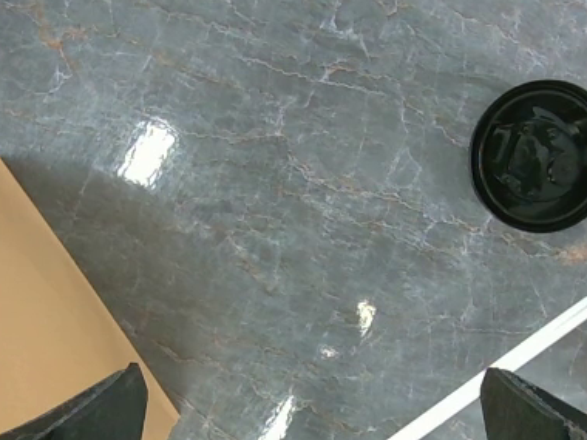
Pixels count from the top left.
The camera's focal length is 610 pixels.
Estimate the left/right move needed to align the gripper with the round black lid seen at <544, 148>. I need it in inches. 5.7 inches right or so.
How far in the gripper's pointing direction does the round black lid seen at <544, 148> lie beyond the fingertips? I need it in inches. It's 9.2 inches.
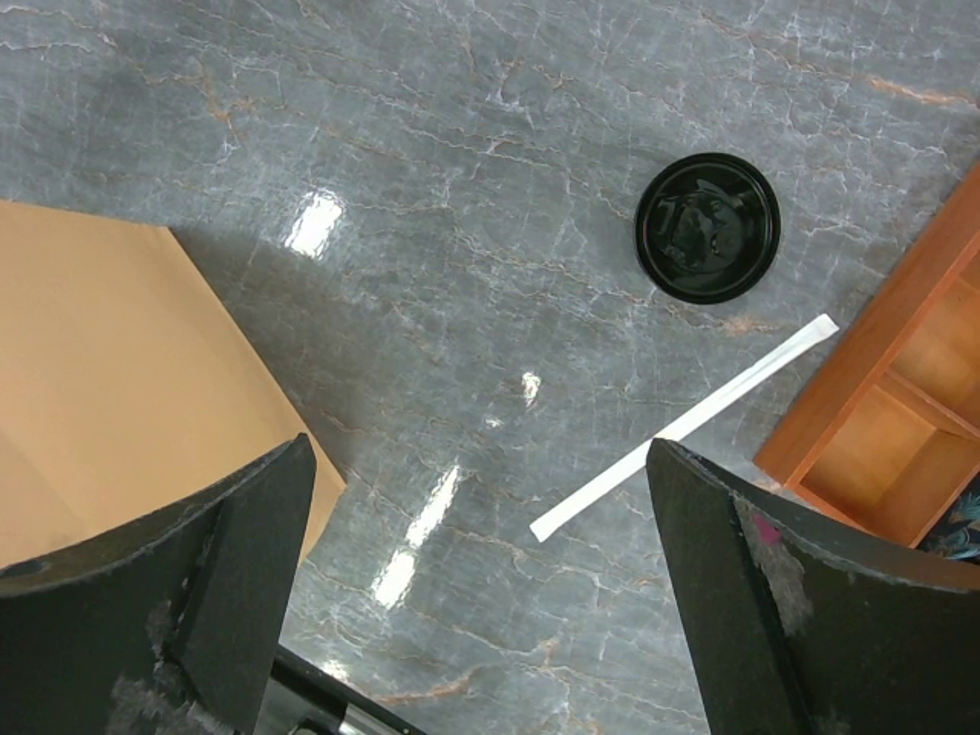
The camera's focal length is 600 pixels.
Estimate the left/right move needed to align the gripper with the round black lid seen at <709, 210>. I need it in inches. 5.7 inches right or so.
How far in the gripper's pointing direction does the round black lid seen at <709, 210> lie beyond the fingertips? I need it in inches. It's 9.3 inches.
